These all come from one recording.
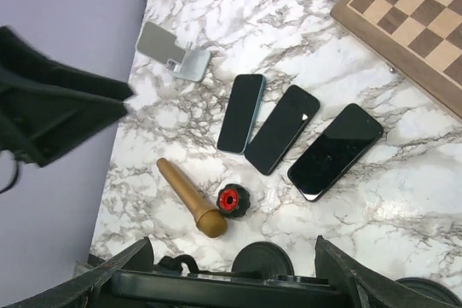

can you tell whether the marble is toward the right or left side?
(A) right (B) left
(A) right
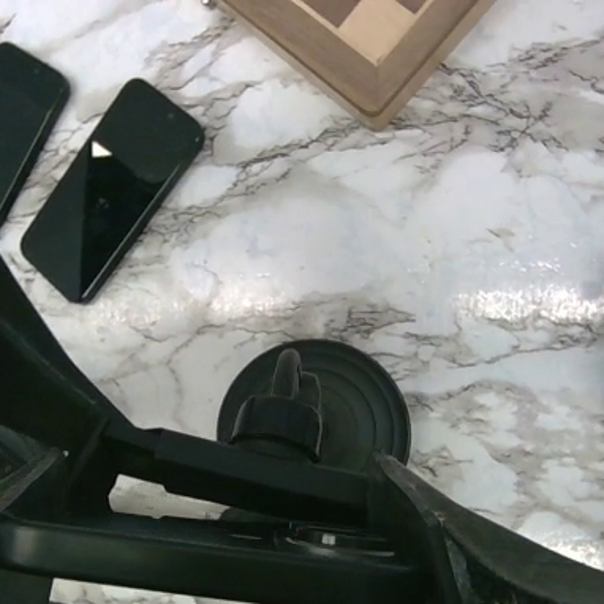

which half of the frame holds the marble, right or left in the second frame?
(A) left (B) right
(B) right
